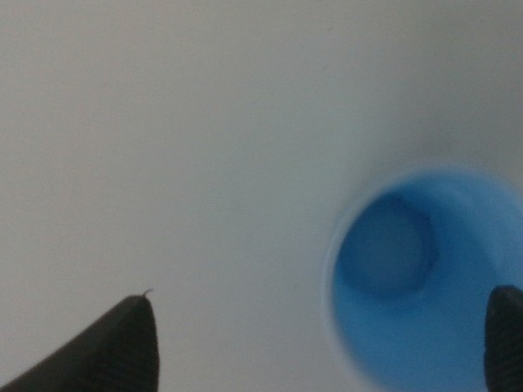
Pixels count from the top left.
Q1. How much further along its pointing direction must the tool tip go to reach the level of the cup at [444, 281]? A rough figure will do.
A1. roughly 110 millimetres

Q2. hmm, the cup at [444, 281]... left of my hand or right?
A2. right

